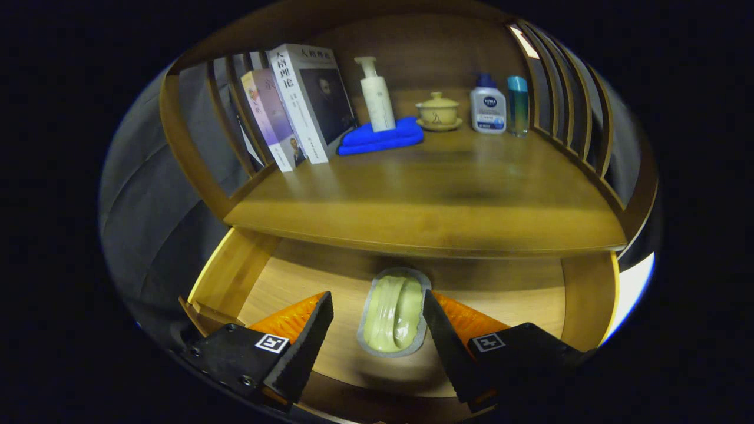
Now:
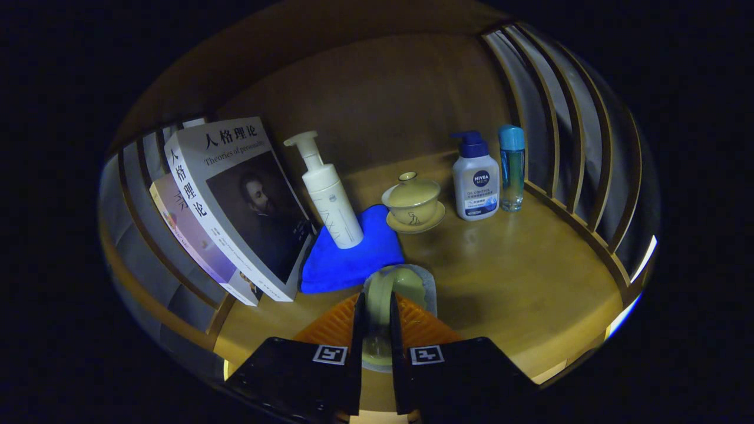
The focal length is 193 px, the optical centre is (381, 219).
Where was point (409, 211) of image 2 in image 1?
[433, 111]
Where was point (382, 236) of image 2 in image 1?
[410, 126]
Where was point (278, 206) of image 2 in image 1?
[336, 100]
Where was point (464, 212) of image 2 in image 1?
[476, 124]
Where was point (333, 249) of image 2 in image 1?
[370, 130]
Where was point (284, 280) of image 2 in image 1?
[327, 143]
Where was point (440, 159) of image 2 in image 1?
[463, 93]
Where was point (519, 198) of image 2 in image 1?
[525, 130]
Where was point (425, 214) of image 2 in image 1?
[445, 117]
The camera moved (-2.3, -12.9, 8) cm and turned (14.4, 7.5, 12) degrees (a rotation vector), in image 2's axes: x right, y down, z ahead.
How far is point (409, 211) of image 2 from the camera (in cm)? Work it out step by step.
Same point in image 1: (433, 111)
Lens distortion: too large to triangulate
Estimated depth ≈ 23.6 cm
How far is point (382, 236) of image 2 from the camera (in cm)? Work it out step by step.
Same point in image 1: (410, 126)
Lens distortion: too large to triangulate
Estimated depth ≈ 24.5 cm
